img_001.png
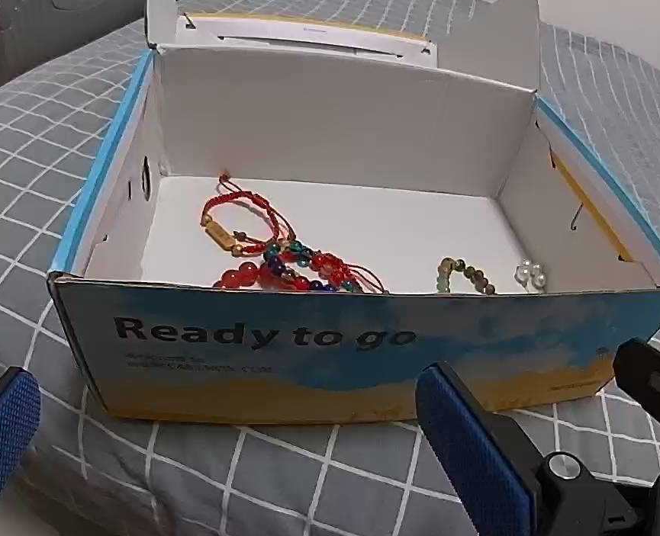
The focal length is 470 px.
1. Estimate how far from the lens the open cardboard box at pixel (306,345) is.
The open cardboard box at pixel (306,345) sits about 8 inches away.
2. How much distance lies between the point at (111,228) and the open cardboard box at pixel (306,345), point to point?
Straight line: 5 inches.
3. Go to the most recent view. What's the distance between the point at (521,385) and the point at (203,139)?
I'd say 12 inches.
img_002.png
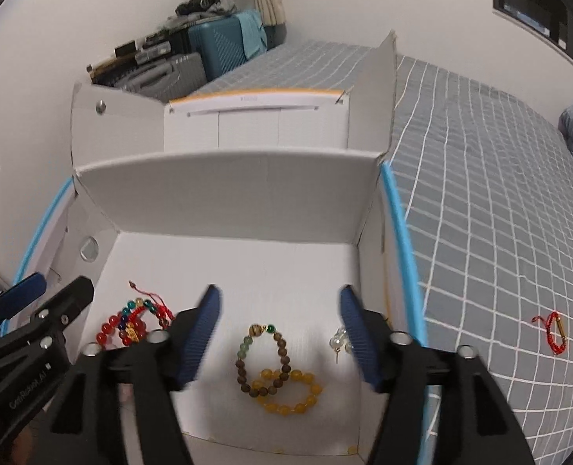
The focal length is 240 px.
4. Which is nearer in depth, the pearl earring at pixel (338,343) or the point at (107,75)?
The pearl earring at pixel (338,343), I think.
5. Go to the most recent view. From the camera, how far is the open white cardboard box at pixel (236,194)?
It's about 9 inches away.
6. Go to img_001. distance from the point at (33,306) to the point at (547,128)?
It comes to 17 inches.
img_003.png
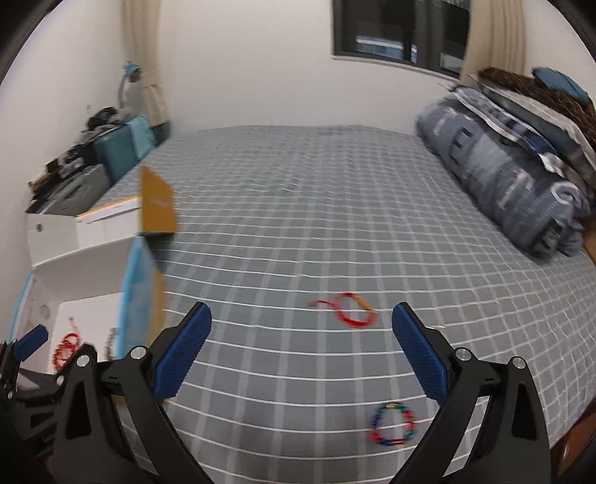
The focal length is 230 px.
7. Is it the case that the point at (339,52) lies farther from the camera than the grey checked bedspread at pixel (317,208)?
Yes.
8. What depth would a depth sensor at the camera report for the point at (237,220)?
22 inches from the camera.
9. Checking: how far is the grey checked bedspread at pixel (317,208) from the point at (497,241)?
21 inches
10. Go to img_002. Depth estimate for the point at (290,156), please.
The camera is 7 inches from the point at (290,156).
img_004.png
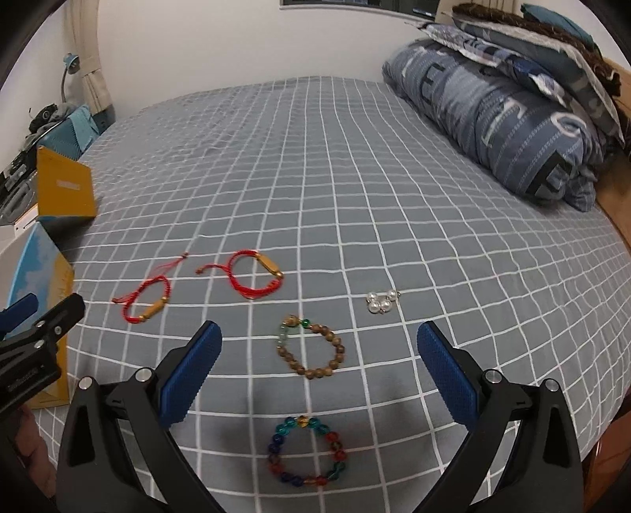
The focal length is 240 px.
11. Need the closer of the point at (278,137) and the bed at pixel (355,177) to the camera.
I'd say the bed at pixel (355,177).
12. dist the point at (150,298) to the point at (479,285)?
Best guess: 15 inches.
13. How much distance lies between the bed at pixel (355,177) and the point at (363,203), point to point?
~3 inches
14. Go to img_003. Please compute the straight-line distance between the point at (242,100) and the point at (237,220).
The distance is about 34 inches.
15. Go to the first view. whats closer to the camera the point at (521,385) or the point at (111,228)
The closer one is the point at (111,228).
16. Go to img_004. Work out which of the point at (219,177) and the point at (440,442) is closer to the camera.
The point at (440,442) is closest.
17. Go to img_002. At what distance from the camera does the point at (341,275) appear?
Roughly 10 inches from the viewpoint.
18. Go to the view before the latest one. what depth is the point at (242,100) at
It's 40 inches away.
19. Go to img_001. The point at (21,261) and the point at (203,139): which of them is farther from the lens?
The point at (203,139) is further.
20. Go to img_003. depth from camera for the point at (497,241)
Roughly 19 inches from the viewpoint.
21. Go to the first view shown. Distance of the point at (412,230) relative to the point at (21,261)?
12 inches or so.
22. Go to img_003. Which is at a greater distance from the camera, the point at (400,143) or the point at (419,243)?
Probably the point at (400,143).
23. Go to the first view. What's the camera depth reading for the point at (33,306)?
It's roughly 11 inches from the lens.
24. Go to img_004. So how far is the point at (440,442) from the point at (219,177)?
I get 20 inches.
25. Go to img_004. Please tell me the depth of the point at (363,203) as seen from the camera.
Somewhere near 14 inches.
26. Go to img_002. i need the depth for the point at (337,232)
The point at (337,232) sits about 10 inches away.
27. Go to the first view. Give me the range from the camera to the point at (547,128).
Around 14 inches.
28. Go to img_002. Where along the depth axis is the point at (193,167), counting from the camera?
About 8 inches from the camera.
